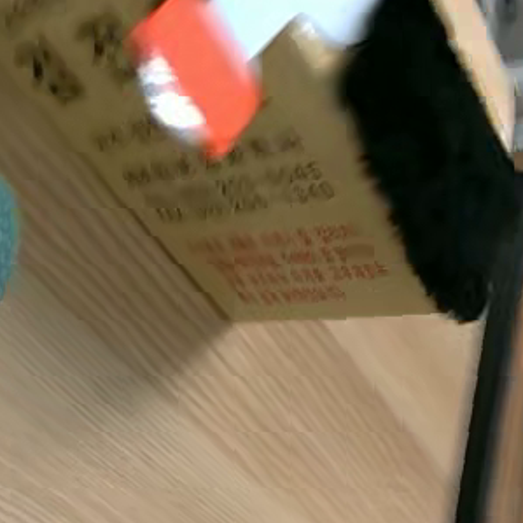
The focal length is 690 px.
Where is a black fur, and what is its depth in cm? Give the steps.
Position in the image: (438, 161)
Edge pixels: (372, 16), (489, 276)
Apparent size = √((489 - 372)² + (276 - 16)²) = 285 px
True size ≈ 9.3 cm
Depth = focal length · true size / apparent size = 690 · 9.3 / 285 = 22.5 cm
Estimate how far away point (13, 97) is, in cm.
21.5
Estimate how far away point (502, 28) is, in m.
2.667
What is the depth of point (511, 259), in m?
0.602
